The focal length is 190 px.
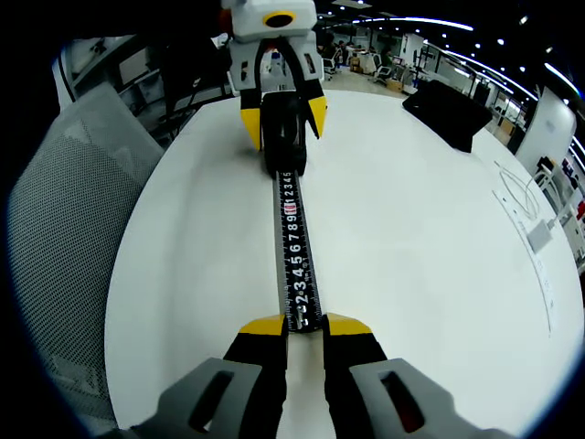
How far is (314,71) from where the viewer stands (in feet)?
0.510

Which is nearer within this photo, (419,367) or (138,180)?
(419,367)

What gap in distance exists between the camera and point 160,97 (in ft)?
2.704

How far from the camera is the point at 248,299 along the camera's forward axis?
0.433ft

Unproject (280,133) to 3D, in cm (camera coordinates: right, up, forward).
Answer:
(-1.9, 8.7, 17.1)

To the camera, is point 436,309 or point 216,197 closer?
point 436,309

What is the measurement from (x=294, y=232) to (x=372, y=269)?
0.070 meters

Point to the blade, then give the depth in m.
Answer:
(294, 251), 0.145 m

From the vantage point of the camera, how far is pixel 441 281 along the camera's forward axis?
136mm

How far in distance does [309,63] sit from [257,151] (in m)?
0.136

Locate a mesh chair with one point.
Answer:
(69, 220)

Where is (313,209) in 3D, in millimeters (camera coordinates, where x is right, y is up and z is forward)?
(12, 14, 183)

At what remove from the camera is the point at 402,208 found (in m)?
0.185

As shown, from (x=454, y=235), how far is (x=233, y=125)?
1.239 feet

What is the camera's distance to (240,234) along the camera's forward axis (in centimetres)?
16.6

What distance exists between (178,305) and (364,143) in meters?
0.305

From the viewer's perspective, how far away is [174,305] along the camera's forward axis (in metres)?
0.124

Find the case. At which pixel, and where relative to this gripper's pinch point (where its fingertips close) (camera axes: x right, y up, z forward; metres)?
[281,137], offset (-0.022, 0.145, 0.047)

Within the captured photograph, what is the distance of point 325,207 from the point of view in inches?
7.31

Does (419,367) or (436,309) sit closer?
(419,367)
